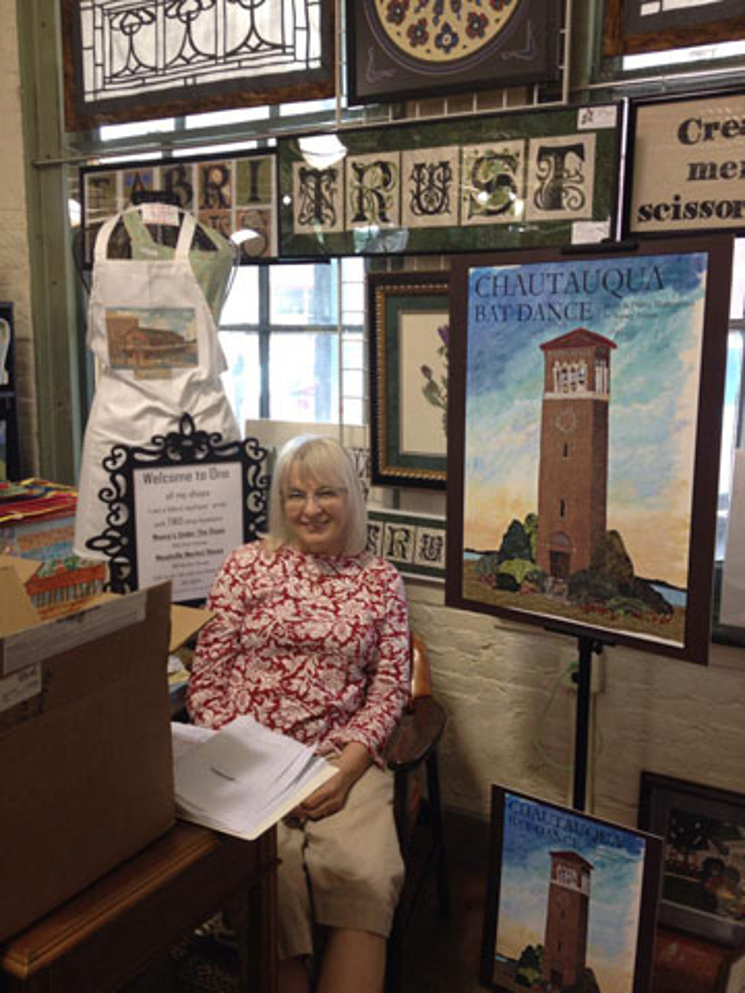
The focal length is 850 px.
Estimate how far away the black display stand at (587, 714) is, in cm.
171.7
